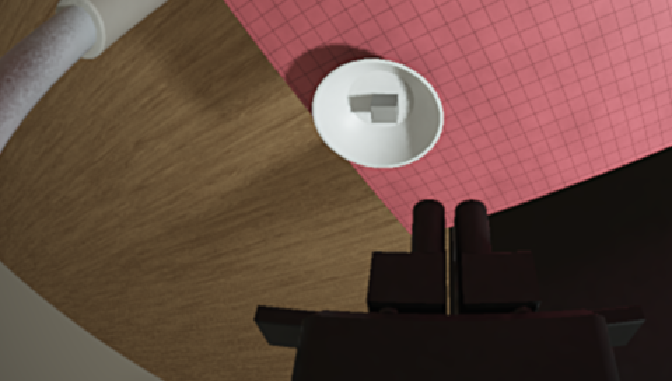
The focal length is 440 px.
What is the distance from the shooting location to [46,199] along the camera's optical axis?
7.361 ft

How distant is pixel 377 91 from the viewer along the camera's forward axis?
45.8 cm

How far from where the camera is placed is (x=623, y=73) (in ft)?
1.243

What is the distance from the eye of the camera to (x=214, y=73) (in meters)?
1.389

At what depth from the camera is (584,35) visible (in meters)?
0.362

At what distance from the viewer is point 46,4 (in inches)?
51.85

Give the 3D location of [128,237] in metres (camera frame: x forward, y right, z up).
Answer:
(2.268, -1.173, -0.285)

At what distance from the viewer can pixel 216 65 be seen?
1.364 meters

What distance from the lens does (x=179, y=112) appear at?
154.4 centimetres

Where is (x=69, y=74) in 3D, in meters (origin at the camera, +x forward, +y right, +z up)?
(1.532, -1.121, 0.421)
